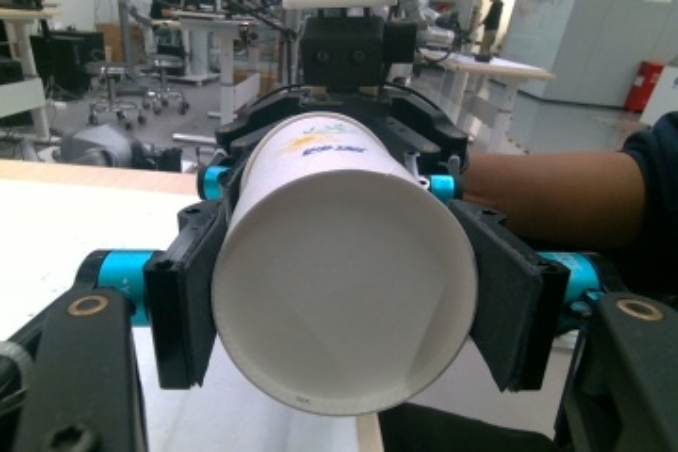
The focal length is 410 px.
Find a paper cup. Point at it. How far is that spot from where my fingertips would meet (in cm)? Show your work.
Where the fingertips would meet: pixel (334, 252), depth ≈ 11.4 cm
Paper cup: pixel (345, 274), depth ≈ 8.2 cm
Ahead = object depth - fingertip depth = 8.2 - 11.4 = -3.2 cm
Right of the fingertips ≈ 0.0 cm
Down from the fingertips ≈ 0.2 cm
Distance = √(ahead² + right² + down²) = √((-3.2)² + 0.0² + 0.2²) = 3.2 cm
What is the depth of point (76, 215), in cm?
42.1
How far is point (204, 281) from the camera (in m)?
0.085
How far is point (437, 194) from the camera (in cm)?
16.0
